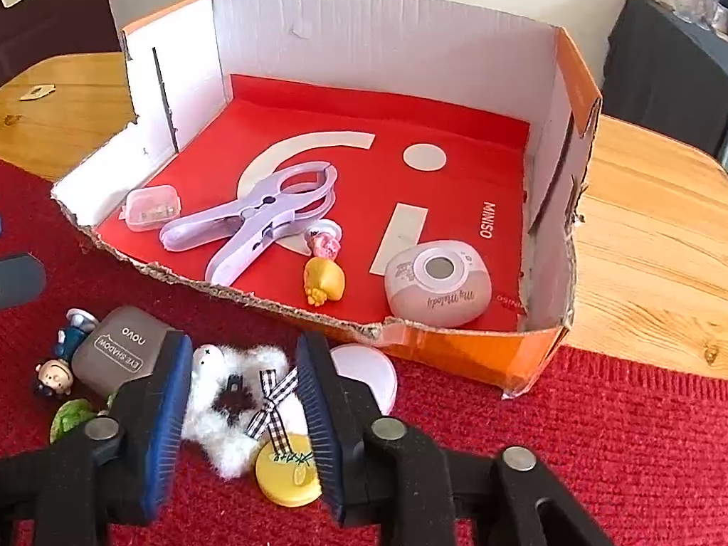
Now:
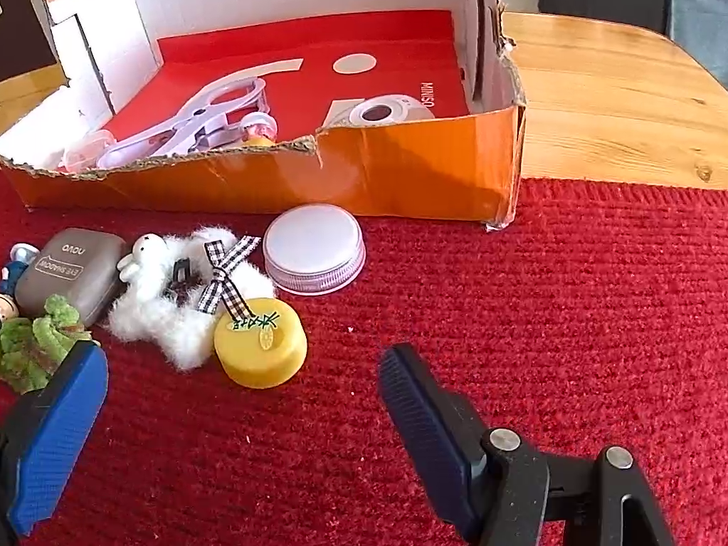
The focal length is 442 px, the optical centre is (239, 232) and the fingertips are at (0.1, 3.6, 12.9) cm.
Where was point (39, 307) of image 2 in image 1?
[98, 389]
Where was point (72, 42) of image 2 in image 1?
[146, 77]
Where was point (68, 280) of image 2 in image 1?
[128, 370]
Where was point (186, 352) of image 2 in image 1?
[230, 466]
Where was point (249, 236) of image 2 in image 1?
[299, 366]
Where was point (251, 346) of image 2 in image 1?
[286, 478]
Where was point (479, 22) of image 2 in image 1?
[556, 168]
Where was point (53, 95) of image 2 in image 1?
[119, 130]
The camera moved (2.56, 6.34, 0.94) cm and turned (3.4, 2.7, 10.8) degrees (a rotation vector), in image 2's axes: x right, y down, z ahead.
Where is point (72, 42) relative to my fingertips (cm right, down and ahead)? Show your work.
Match in image 1: (146, 77)
Lens distortion: too large to triangulate
Depth ≈ 28.8 cm
Right of the camera ≈ -12.4 cm
Down from the camera ≈ -14.1 cm
Offset = (right, down, depth) - fingertips = (-12.4, -14.1, 28.8) - (0.1, 3.6, 12.9) = (-12.5, -17.7, 15.9) cm
If I closed now, would that point be between the fingertips? no
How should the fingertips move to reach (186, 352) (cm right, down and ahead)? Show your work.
Match in image 1: (230, 466)
Lens distortion: too large to triangulate
Depth ≈ 14.5 cm
Right of the camera = (x - centre x) * depth / focal length = (186 - 239) * 14.5 / 442 = -1.7 cm
Down from the camera = (y - centre y) * depth / focal length = (352 - 232) * 14.5 / 442 = 3.9 cm
Offset = (right, down, depth) - fingertips = (-1.7, 3.9, 14.5) - (0.1, 3.6, 12.9) = (-1.8, 0.3, 1.6) cm
If I closed now, would that point be between the fingertips? maybe
